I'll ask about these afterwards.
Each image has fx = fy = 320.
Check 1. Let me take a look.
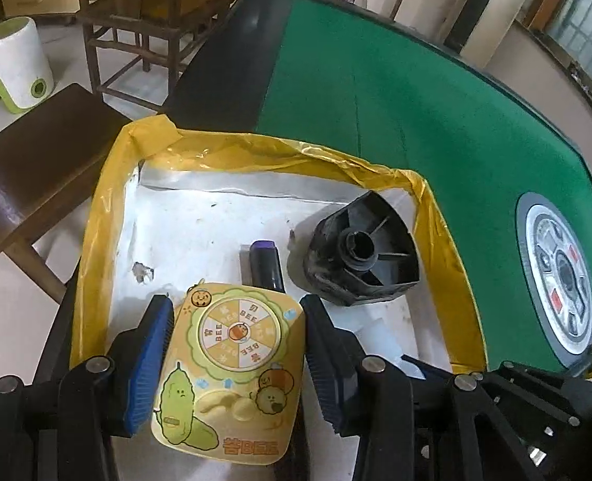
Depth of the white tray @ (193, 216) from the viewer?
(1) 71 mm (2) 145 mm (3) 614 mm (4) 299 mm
(2)

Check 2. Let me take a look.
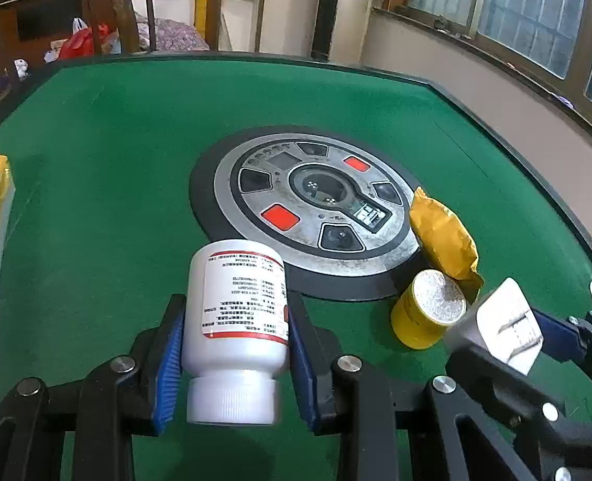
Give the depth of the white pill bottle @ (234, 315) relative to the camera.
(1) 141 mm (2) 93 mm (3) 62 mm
(2)

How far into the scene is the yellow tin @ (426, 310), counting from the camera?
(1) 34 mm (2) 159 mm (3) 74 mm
(2)

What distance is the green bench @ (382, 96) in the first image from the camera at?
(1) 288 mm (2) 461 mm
(1)

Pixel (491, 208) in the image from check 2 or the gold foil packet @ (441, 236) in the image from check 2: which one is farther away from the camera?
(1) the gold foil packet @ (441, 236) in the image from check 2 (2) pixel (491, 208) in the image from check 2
(2)

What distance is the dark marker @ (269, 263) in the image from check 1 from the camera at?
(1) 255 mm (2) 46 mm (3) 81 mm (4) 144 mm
(4)

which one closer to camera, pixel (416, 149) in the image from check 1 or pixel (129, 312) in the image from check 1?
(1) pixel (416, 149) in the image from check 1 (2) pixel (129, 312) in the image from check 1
(2)

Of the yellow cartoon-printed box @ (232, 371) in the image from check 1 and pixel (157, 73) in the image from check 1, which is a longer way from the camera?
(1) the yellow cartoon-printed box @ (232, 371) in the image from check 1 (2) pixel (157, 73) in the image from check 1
(2)

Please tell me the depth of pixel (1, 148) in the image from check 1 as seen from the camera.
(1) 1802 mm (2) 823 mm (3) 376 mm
(3)

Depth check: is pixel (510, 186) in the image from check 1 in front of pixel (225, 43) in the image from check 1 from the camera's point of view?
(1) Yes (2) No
(2)

